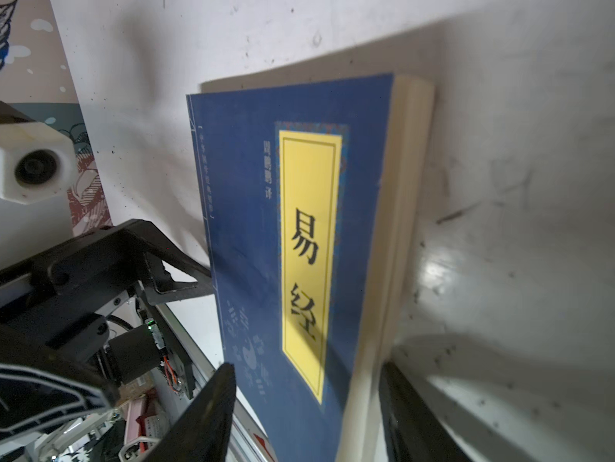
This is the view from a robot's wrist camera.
Input: Need to know how much deeper the spot at (x=231, y=202) is than the spot at (x=492, y=330). Roughly is fine.
Output: 0.06 metres
Input: What is the depth value of the spot at (x=438, y=356)? Roughly is fine.
Output: 0.08 metres
Input: Range to the spot at (x=90, y=172)? Roughly is fine.
Output: 0.54 metres
Input: Checking: how far is the spot at (x=237, y=101) from my camera right now? Roughly is fine.
Output: 0.10 metres
Input: What distance separates the spot at (x=575, y=53) from the camera? Roughly is fine.
Output: 0.05 metres
Input: I need to know if the spot at (x=266, y=68) is closer than 0.07 metres to the camera. Reply YES or NO.
Output: NO
